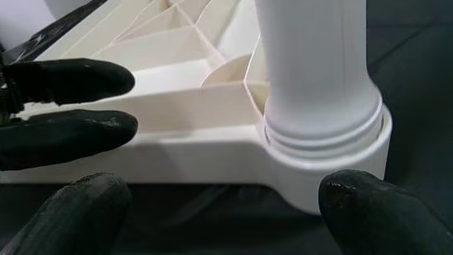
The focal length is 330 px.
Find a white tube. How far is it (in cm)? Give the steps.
Position in the image: (324, 103)
Edges: (268, 61), (365, 52)
Size in the image = √((365 − 268)² + (61 − 52)²) = 97 px
Actual size ≈ 3.4 cm
Depth = focal length × actual size / size in the image = 330 × 3.4 / 97 = 11.6 cm
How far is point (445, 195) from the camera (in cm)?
13.8
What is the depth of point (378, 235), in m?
0.07
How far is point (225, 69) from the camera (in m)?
0.20
